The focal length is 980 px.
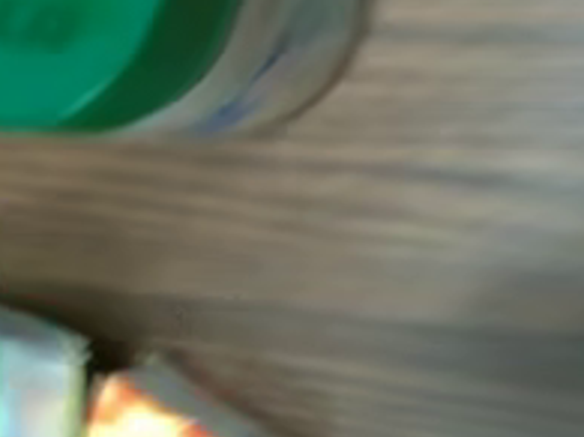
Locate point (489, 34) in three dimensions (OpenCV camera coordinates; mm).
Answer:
(41, -38, 210)

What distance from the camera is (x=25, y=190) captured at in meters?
0.26

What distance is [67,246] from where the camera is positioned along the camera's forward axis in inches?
10.13

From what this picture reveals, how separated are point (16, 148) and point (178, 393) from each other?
0.08m

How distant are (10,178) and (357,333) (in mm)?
106

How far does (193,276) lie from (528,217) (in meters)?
0.08

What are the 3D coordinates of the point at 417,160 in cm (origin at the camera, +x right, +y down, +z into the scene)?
(2.7, -1.3, 21.8)

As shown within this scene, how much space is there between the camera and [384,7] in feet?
0.72

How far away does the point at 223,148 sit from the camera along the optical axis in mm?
237

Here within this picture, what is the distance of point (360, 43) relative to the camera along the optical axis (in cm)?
22.1

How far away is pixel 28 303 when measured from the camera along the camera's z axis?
0.26m

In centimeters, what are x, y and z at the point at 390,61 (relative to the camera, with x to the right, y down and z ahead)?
(2.1, -3.4, 21.9)

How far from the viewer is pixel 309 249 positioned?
230 mm

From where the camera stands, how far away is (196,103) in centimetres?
17.3

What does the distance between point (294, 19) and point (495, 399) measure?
94mm

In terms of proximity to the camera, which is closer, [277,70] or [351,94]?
[277,70]

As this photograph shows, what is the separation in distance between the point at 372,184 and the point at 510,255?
3.4cm

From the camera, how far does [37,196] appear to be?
0.853 feet

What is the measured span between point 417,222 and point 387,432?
4.9 centimetres
